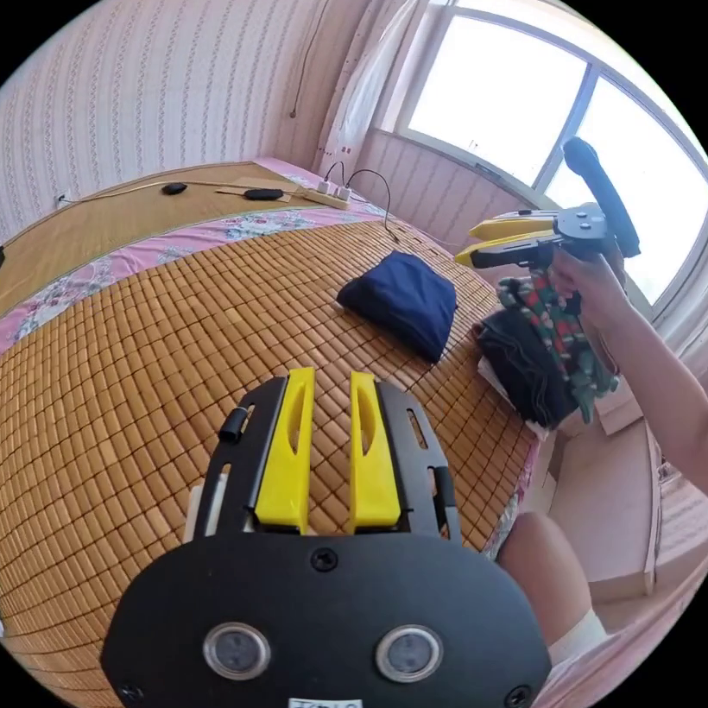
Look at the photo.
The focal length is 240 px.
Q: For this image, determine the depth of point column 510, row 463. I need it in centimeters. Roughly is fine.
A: Roughly 47 cm.
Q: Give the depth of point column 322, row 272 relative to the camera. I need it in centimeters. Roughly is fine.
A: 69 cm from the camera.
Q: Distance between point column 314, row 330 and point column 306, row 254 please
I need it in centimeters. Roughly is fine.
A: Somewhere around 33 cm.
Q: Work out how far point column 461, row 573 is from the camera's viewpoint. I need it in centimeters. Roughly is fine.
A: It's about 4 cm away.
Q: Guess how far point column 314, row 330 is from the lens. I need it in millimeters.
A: 536 mm from the camera.
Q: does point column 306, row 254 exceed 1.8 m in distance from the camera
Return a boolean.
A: false
